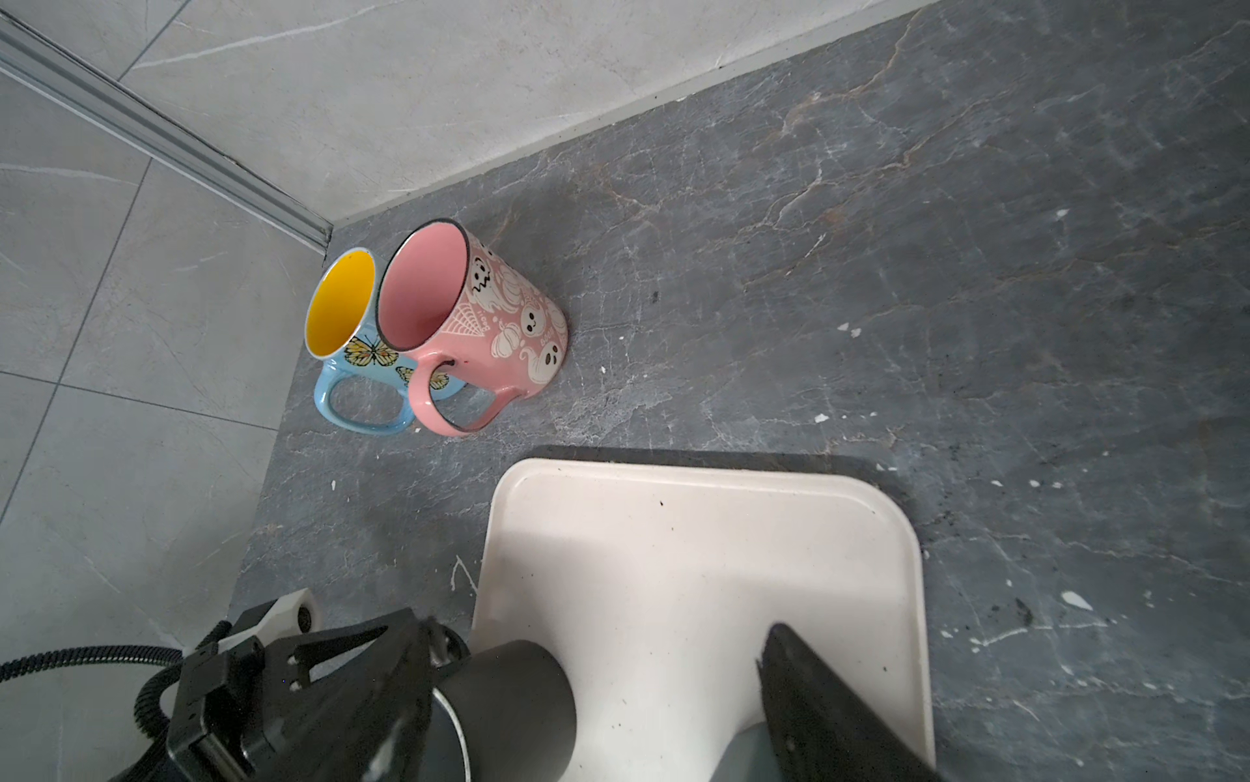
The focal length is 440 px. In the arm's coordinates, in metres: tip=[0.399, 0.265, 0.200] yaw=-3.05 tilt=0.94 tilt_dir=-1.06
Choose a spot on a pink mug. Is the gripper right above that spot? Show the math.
Pink mug: pixel (466, 316)
Spot straight below the gripper: (751, 597)
Offset right in the image ≈ -0.129 m
Offset up in the image ≈ 0.148 m
Image right, in the arm's axes = (cos(yaw), sin(yaw)) = (cos(-3.05), sin(-3.05)) = (-0.996, -0.091)
Image up, in the arm's axes = (-sin(yaw), cos(yaw)) = (0.091, -0.996)
Move = offset right · image right + offset up · image up = -0.129 · (-0.996, -0.091) + 0.148 · (0.091, -0.996) = (0.142, -0.136) m
New position = tip + move = (0.399, 0.265) + (0.142, -0.136) = (0.541, 0.129) m
Distance to move = √(0.142² + (-0.136)²) = 0.197 m
Lined up (within 0.02 m)? 0.197 ≥ 0.02, so no
